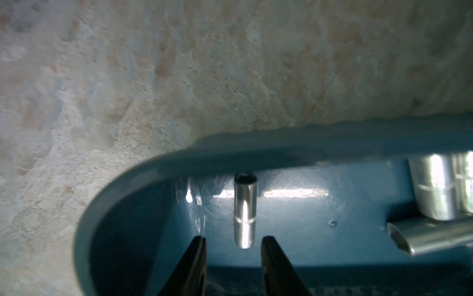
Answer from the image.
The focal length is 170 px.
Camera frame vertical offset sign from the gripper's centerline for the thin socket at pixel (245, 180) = up
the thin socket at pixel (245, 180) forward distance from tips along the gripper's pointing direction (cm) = 3
